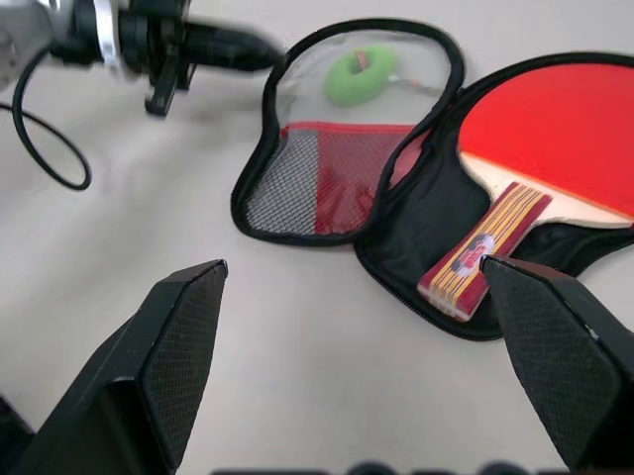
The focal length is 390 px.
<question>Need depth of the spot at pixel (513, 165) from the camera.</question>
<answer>roughly 27.0cm</answer>
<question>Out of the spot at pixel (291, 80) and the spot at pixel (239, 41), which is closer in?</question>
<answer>the spot at pixel (239, 41)</answer>
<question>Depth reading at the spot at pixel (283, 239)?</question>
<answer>roughly 27.7cm</answer>
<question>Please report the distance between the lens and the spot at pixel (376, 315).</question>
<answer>roughly 23.8cm</answer>
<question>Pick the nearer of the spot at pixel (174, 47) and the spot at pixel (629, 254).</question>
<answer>the spot at pixel (629, 254)</answer>
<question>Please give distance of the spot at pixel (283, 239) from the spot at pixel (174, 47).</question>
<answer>roughly 17.3cm</answer>
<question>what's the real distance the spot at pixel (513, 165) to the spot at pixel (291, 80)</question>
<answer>roughly 23.1cm</answer>
